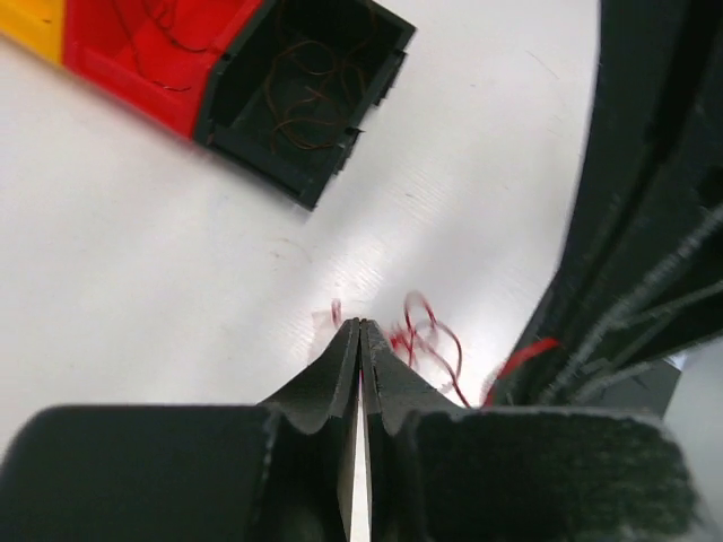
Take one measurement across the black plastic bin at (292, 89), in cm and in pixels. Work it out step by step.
Physical size ≈ 11.7 cm
Edges: (234, 41), (361, 117)
Size in pixels = √((361 − 234)² + (117 − 41)²) = 148 px
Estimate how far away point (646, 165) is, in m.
0.114
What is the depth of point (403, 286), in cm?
41.6
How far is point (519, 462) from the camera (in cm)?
3.1
